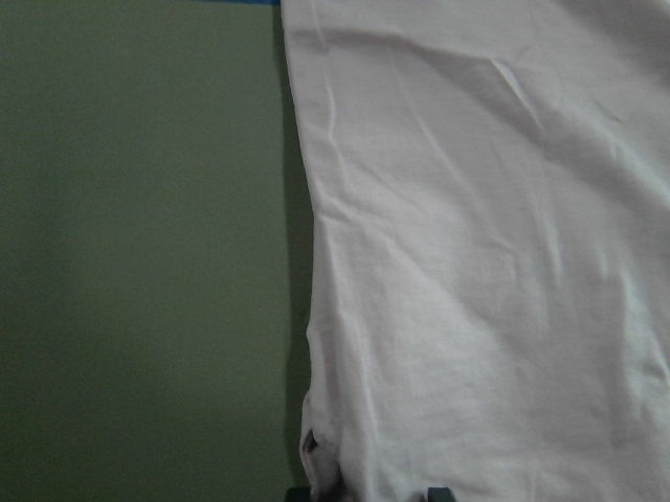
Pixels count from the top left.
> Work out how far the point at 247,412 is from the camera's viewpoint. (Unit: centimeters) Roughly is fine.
~16 cm
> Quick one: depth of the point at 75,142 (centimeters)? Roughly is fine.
~18 cm
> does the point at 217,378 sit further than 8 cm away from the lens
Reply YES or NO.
YES
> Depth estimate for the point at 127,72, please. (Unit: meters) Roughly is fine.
~0.19 m
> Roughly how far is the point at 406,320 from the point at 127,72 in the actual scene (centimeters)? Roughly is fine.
~14 cm
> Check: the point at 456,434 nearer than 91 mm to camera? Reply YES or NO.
NO
